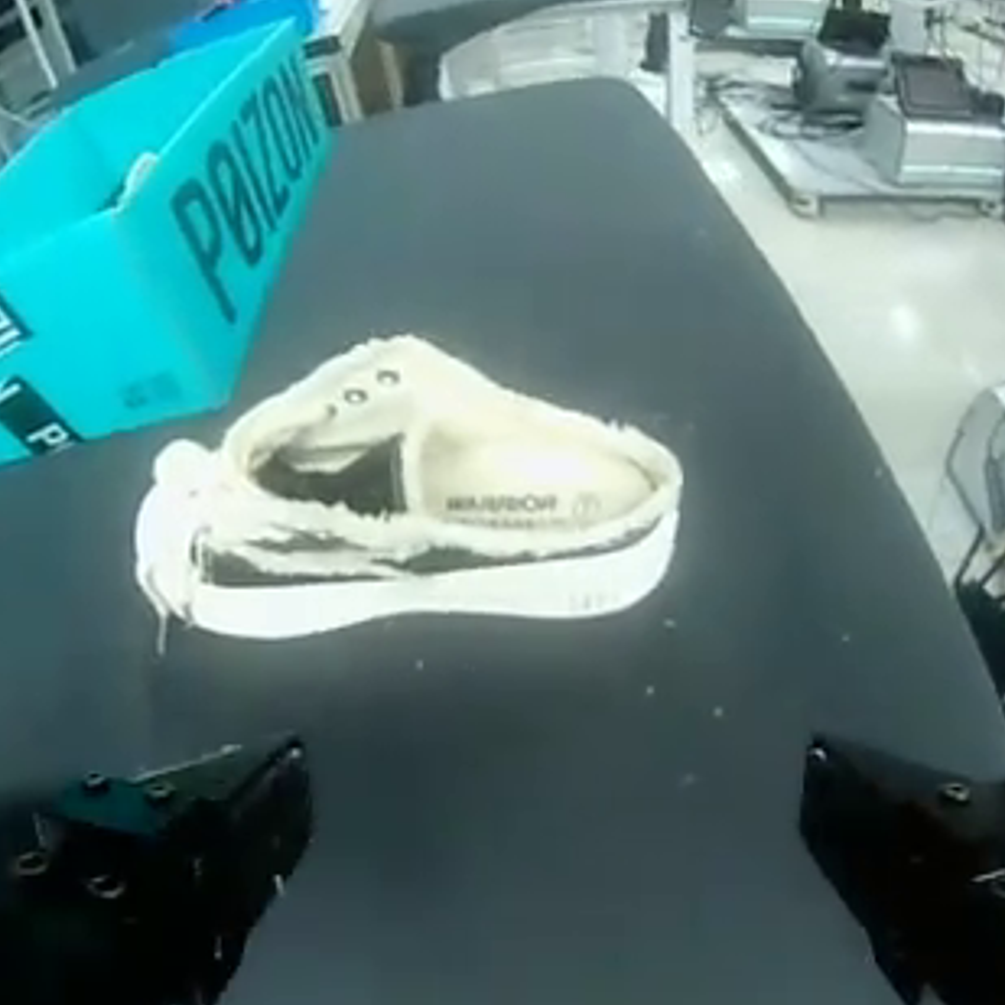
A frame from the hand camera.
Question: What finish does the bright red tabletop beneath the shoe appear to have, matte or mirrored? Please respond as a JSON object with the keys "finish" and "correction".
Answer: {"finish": "matte", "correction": "The tabletop is dark grey, not bright red."}

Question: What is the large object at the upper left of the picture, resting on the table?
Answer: It is an open turquoise box with "POIZON" printed on its side.

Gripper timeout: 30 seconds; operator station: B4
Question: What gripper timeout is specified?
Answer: 30 seconds

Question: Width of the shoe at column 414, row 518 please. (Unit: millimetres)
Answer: ~117 mm

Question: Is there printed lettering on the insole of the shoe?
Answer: Yes, there is printed lettering on the insole of the shoe.

